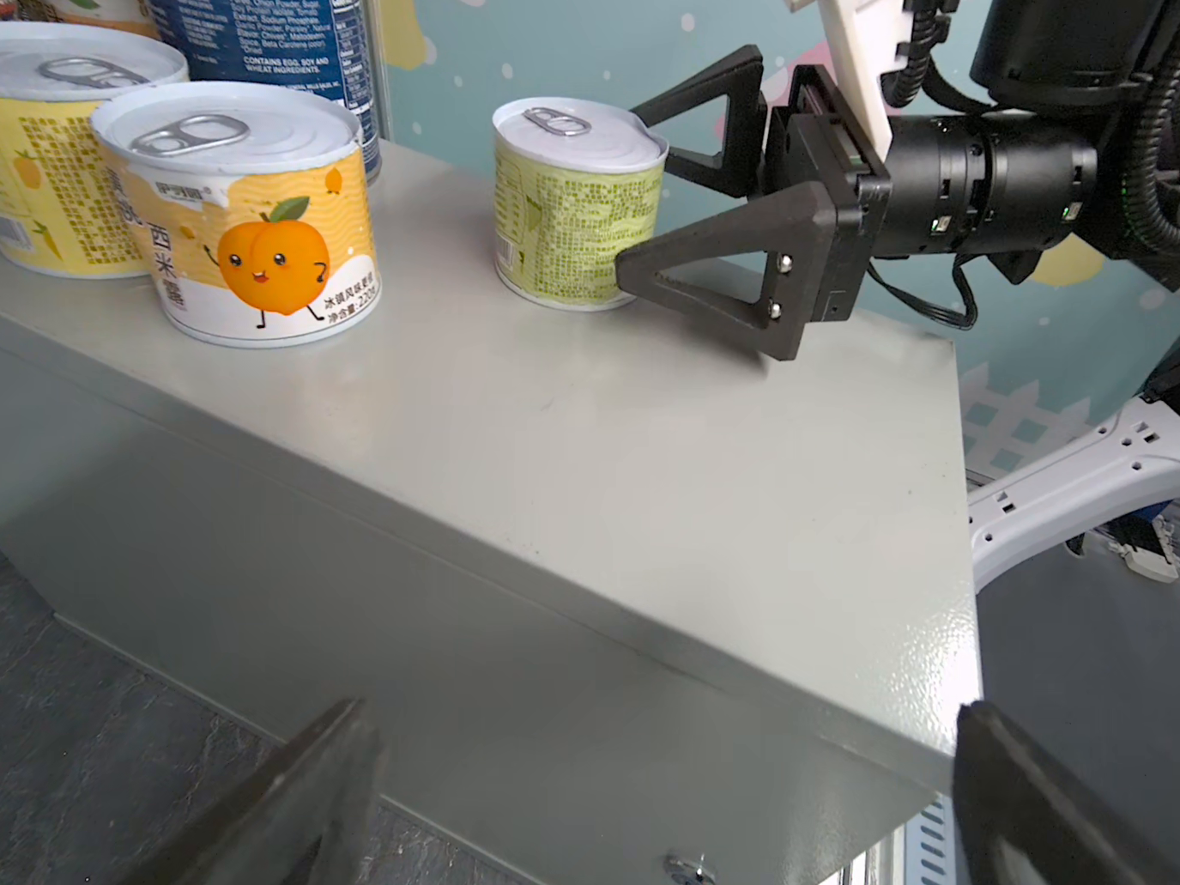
The camera depth at the green can is 0.224 m.
For the green can, the width is 0.069 m.
